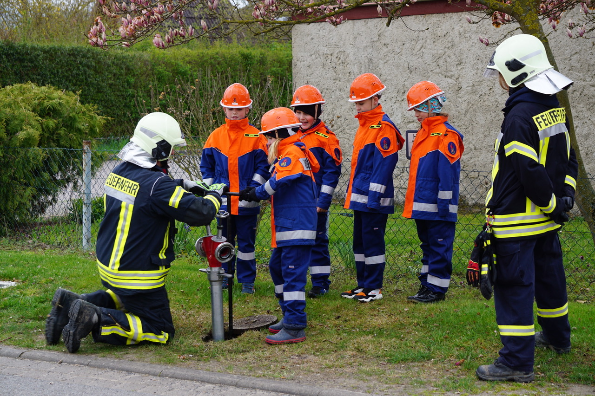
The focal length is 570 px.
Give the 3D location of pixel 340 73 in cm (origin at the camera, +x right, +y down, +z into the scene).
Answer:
(80, -231, 1054)

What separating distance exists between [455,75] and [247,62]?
10.0 metres

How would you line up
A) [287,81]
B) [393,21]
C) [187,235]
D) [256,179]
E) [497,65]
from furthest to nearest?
[287,81] → [393,21] → [187,235] → [256,179] → [497,65]

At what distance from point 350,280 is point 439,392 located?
2.98 m

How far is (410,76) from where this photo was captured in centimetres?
992

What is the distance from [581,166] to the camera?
5.91 metres

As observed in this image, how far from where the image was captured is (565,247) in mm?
7180

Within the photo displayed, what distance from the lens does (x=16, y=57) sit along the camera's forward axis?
1430cm

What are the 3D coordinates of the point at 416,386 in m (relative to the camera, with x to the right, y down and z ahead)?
(0.75, 1.20, 3.62)

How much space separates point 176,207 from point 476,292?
129 inches

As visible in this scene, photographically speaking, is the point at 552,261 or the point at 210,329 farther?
the point at 210,329

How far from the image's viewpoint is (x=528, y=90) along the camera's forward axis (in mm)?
3611

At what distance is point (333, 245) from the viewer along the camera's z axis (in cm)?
736

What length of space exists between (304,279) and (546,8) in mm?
4132

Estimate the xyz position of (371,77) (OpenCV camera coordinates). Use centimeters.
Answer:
(72, -117, 550)

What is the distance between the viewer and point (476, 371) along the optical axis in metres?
3.75

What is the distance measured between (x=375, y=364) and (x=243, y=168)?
2.52 m

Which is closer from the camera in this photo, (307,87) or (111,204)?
(111,204)

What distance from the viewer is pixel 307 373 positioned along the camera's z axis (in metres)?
3.88

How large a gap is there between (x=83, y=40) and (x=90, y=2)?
11.2 feet

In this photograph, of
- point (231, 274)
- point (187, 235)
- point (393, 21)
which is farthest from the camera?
point (393, 21)

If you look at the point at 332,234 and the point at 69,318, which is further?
the point at 332,234

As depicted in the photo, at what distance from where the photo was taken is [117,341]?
432 centimetres
